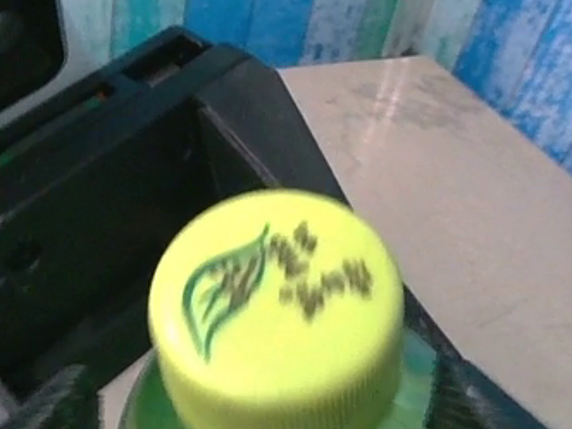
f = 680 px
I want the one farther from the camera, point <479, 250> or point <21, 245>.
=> Point <479, 250>.
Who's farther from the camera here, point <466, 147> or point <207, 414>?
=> Point <466, 147>.
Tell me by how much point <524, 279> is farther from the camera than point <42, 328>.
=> Around 0.408 m.
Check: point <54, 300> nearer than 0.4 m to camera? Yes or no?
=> Yes.
